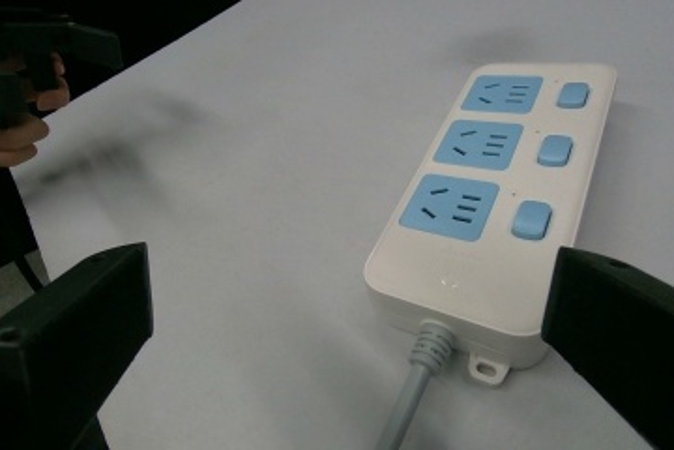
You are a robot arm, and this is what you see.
Q: Estimate how far from the lens the power strip at column 480, row 205 is. Report lengths in cm. A rough figure will do.
A: 17 cm
Q: Edge to edge, how wide is the power strip at column 480, row 205? Report lengths in cm. A rough figure will do.
A: 7 cm
